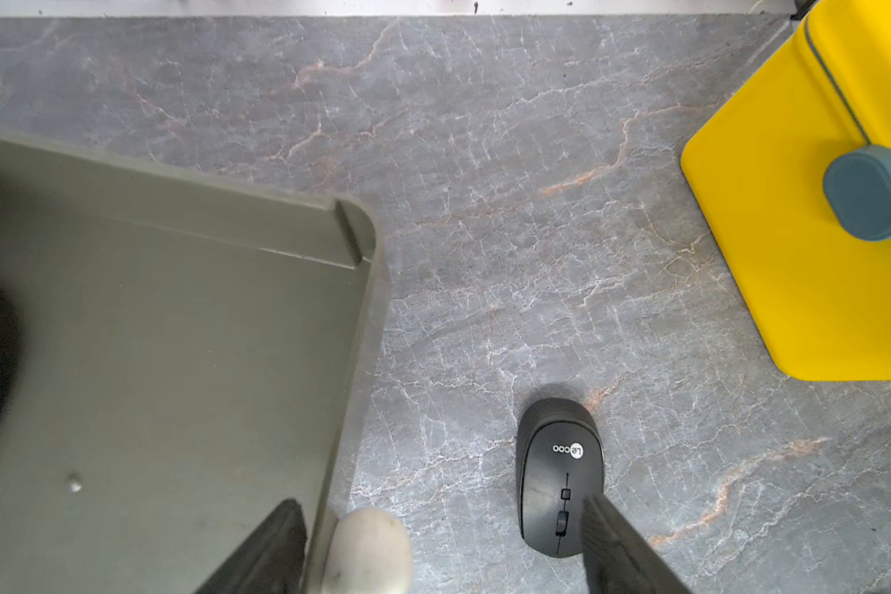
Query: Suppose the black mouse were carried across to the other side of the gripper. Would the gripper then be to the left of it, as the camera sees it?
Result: no
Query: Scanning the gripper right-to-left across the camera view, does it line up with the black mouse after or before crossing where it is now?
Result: before
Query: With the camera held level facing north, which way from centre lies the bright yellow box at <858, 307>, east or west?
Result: east
